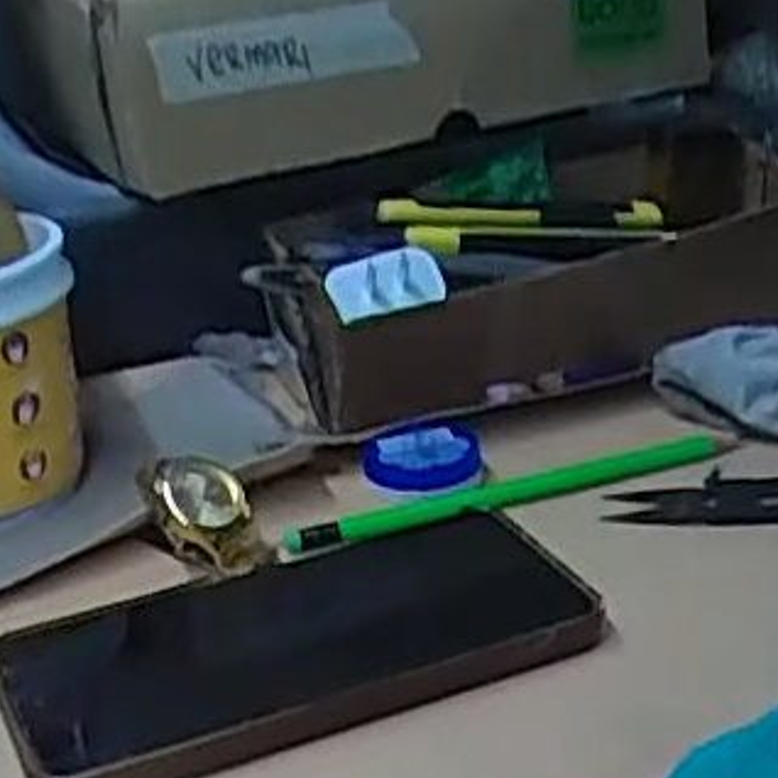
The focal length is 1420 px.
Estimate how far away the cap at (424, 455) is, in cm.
51.2
